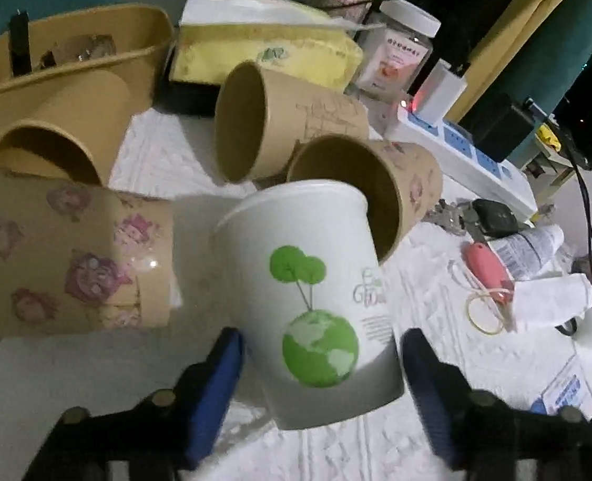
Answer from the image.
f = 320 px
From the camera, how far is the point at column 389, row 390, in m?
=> 0.096 metres from the camera.
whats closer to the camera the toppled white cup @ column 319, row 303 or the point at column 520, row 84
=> Closer: the toppled white cup @ column 319, row 303
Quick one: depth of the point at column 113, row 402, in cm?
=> That's 11.3 centimetres.
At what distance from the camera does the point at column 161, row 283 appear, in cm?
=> Maybe 10.7 centimetres.
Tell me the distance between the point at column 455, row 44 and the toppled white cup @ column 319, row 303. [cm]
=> It's about 78.6 centimetres.
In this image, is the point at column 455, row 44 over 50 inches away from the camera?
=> no
